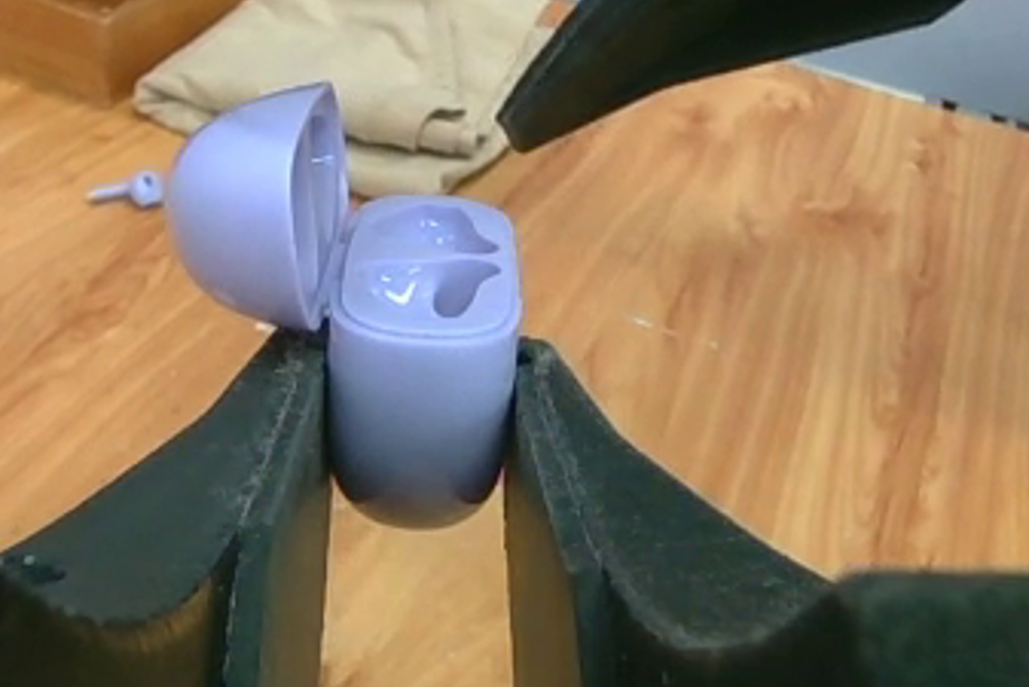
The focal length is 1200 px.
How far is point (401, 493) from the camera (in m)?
0.124
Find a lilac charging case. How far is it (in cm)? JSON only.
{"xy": [410, 285], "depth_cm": 12.8}
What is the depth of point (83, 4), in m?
0.678
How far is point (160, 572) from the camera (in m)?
0.075
